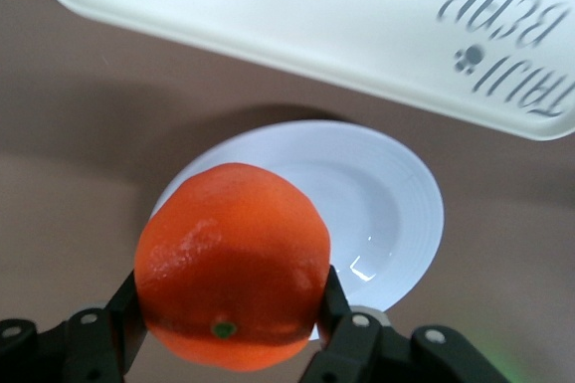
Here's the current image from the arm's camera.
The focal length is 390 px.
How much is the width of the orange? A rough figure will do. Say it as you would aloud.
Answer: seven centimetres
Identify the one closer to the camera: the tray at [437, 10] or the plate at [374, 194].
Answer: the tray
What is the distance between the camera and the orange? A rough figure will do. Say it as you would aloud.
Answer: twelve centimetres
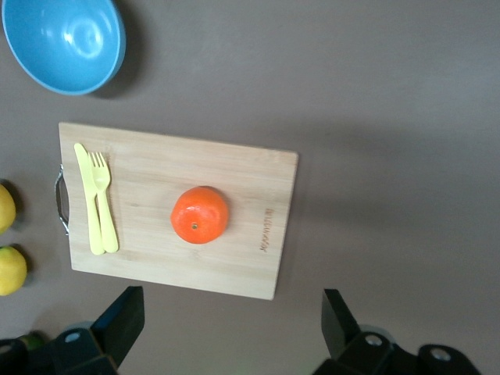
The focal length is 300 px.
How much is the width of the wooden cutting board? A rough figure will do. Say it as you would aloud.
Answer: thirty-two centimetres
What is the distance between the camera and the orange at [200, 212]? A rough figure will do. Say it as you would aloud.
Answer: thirty-nine centimetres
